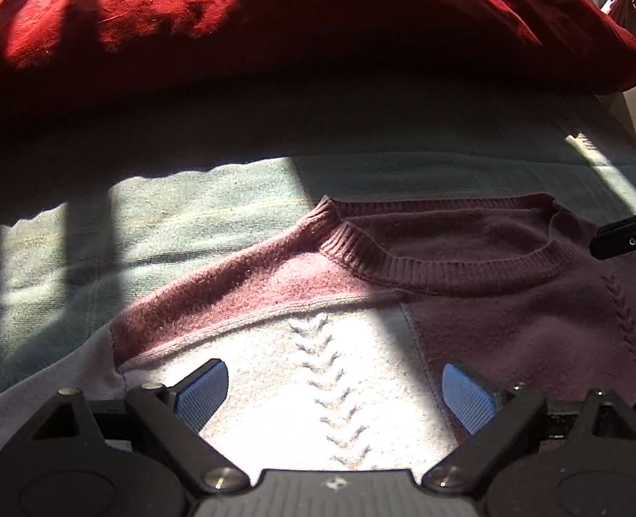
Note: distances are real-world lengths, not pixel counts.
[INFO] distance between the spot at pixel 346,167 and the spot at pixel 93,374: 240 mm
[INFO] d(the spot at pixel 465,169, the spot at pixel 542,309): 151 mm
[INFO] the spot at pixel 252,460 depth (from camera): 165 mm
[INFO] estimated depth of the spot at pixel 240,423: 177 mm
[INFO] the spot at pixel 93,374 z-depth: 182 mm
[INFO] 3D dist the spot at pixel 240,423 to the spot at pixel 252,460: 20 mm
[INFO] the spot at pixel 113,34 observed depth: 298 mm
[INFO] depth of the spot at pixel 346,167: 308 mm
